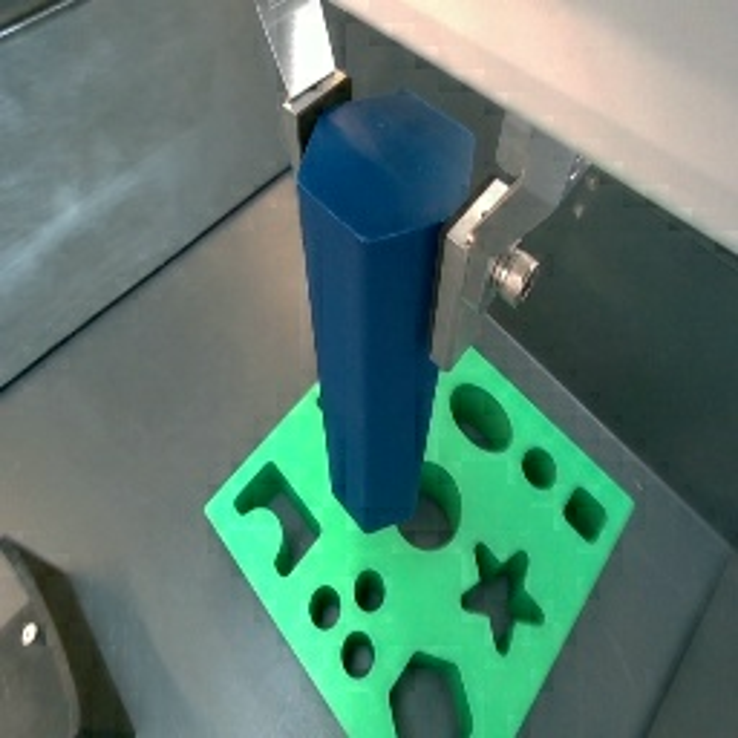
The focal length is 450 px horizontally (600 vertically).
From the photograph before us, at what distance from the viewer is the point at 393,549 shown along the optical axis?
318mm

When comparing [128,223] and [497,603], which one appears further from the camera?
[128,223]

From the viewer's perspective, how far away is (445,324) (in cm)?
12.7

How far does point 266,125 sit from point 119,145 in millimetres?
173

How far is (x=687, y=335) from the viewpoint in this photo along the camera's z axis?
32.4 cm

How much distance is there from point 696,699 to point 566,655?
0.080m

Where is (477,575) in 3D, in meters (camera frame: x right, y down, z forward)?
(0.081, 0.108, 0.311)

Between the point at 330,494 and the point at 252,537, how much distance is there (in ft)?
0.198

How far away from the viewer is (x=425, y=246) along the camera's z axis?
11.9 centimetres

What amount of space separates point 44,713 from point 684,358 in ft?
1.645

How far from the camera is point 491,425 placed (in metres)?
0.385

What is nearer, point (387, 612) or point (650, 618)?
point (387, 612)

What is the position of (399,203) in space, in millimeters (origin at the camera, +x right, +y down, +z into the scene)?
(10, -33, 118)

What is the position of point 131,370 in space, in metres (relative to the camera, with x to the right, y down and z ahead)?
(-0.227, 0.001, 0.442)

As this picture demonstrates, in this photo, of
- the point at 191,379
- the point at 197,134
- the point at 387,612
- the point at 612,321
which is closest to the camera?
the point at 387,612

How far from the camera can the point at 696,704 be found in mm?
301

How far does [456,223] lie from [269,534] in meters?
0.257

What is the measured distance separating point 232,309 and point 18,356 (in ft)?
0.700

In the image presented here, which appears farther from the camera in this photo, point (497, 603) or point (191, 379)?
point (191, 379)

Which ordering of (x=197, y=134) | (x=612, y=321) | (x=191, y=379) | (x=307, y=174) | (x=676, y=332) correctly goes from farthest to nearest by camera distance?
(x=197, y=134) → (x=191, y=379) → (x=612, y=321) → (x=676, y=332) → (x=307, y=174)

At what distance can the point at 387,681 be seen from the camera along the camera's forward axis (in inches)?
11.18

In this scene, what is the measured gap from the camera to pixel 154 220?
51.4 centimetres

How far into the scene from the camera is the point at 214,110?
1.763 feet
